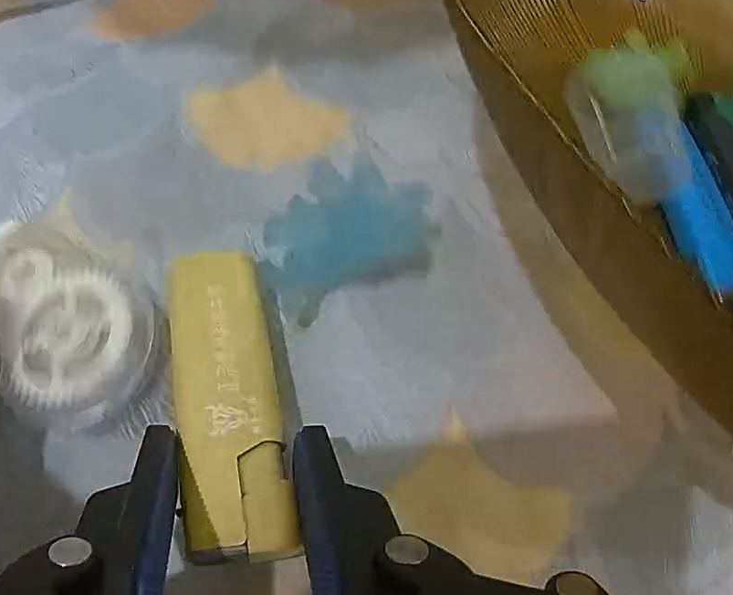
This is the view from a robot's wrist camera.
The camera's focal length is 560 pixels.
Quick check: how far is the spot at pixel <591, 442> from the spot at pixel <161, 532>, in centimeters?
11

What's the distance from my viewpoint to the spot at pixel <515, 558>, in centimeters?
12

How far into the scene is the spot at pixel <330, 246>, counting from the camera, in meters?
0.16

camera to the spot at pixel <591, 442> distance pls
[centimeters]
14

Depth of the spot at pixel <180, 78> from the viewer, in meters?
0.19

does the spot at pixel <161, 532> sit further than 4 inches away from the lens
no

